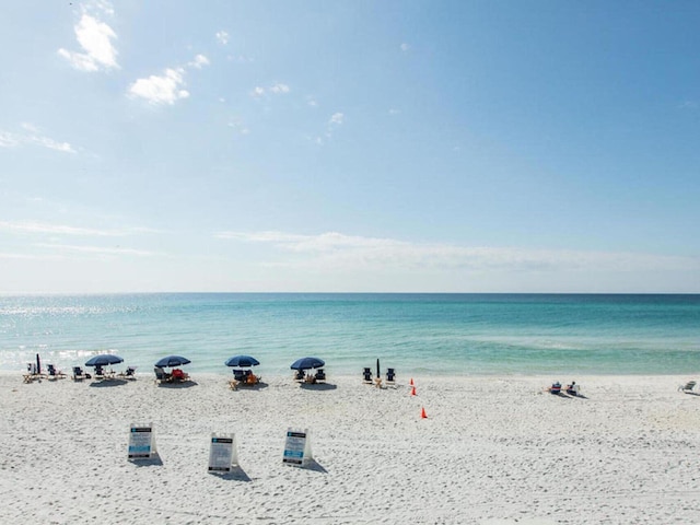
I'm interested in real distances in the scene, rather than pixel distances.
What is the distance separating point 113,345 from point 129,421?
29.5 meters

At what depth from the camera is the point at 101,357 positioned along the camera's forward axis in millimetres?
21094

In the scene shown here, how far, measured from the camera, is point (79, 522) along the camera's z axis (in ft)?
24.6

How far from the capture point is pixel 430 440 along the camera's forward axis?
12.1m

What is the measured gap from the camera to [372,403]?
16969 mm

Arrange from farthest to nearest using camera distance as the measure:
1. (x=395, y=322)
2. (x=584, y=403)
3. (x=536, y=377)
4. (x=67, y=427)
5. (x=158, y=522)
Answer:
(x=395, y=322), (x=536, y=377), (x=584, y=403), (x=67, y=427), (x=158, y=522)

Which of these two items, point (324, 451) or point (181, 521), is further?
point (324, 451)

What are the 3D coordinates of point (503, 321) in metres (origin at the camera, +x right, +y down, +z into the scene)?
(24.66, 9.39, 64.00)

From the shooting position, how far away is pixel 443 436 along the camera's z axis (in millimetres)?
12492

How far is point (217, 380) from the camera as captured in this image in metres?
21.7

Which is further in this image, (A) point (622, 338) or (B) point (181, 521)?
(A) point (622, 338)

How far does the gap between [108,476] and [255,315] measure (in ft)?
235

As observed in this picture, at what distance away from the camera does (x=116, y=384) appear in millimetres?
20375

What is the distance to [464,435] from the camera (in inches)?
496

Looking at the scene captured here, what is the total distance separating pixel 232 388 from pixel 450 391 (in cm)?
1053

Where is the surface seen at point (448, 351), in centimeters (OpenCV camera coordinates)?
(838, 755, 3378)

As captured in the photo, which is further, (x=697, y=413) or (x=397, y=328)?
(x=397, y=328)

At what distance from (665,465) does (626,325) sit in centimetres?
5502

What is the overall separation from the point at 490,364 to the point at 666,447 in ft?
55.5

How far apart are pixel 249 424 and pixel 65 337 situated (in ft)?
144

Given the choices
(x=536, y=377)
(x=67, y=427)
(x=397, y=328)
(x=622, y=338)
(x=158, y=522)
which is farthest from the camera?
(x=397, y=328)

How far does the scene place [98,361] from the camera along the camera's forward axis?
68.2 ft

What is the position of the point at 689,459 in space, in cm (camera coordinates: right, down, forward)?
(897, 521, 1053)
